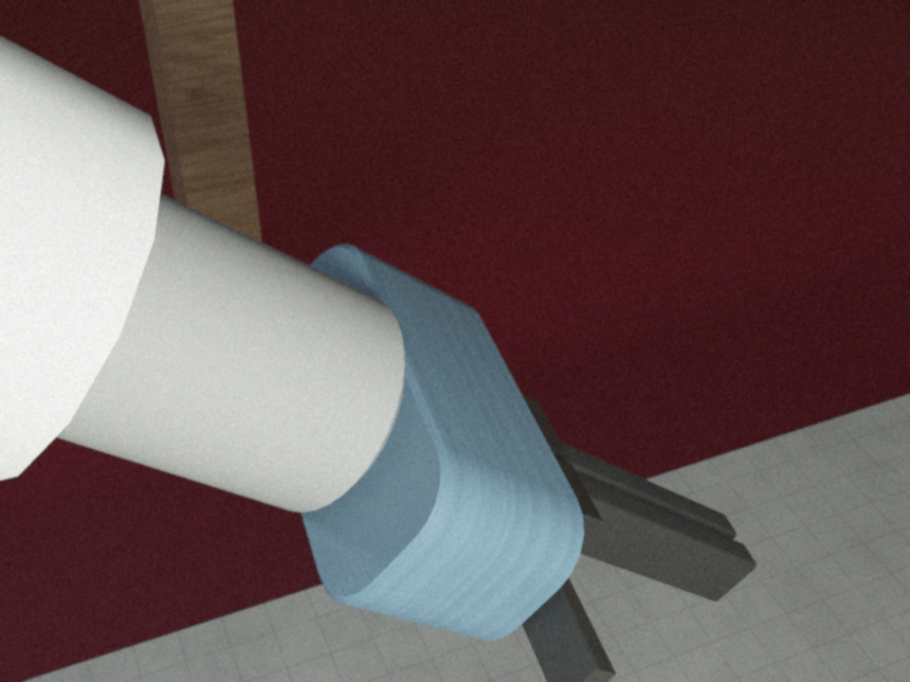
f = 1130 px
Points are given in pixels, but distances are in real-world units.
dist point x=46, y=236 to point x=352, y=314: 7.2 cm
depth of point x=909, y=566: 75.8 cm
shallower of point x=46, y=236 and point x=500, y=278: Point x=46, y=236
